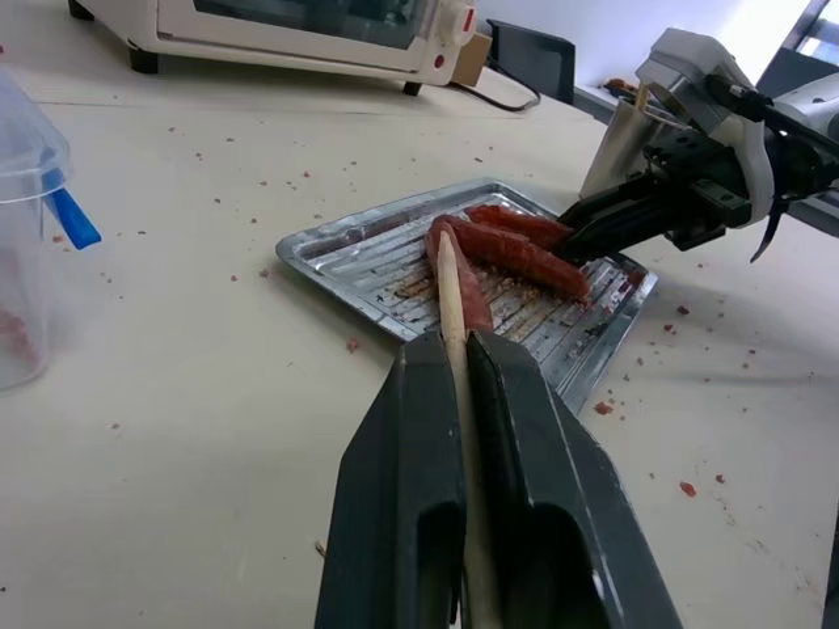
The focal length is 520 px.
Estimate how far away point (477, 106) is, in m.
0.638
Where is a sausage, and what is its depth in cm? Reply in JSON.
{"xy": [540, 229], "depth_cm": 30.4}
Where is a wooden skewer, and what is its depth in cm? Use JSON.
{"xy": [481, 582], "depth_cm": 6.5}
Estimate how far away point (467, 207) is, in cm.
32.3
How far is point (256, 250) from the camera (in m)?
0.231
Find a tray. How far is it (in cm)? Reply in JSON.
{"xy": [365, 256], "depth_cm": 24.6}
